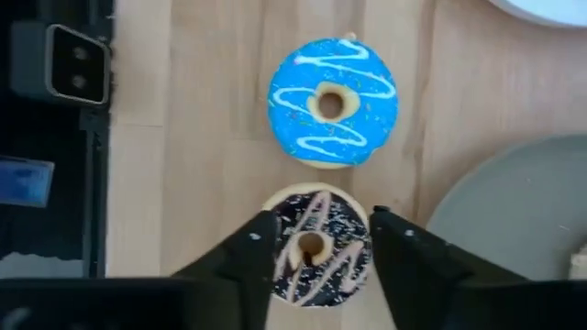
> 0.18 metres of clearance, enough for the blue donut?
yes
